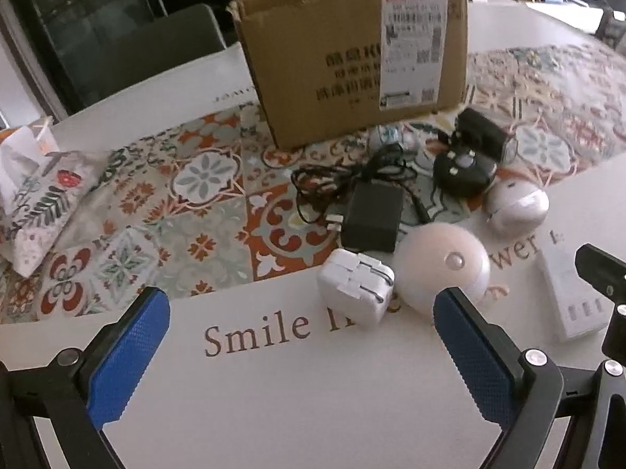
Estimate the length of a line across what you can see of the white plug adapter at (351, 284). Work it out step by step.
Actual size ≈ 4.7 cm
Endpoints: (321, 269), (389, 303)
Apparent size = √((389 - 321)² + (303 - 269)²) = 76 px
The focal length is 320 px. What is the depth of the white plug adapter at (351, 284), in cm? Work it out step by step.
Depth = focal length × actual size / apparent size = 320 × 4.7 / 76 = 19.8 cm
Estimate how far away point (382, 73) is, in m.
0.298
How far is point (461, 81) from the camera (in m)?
0.317
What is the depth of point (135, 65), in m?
0.687
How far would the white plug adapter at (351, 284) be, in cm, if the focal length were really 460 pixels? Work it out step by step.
Depth = focal length × actual size / apparent size = 460 × 4.7 / 76 = 28.4 cm
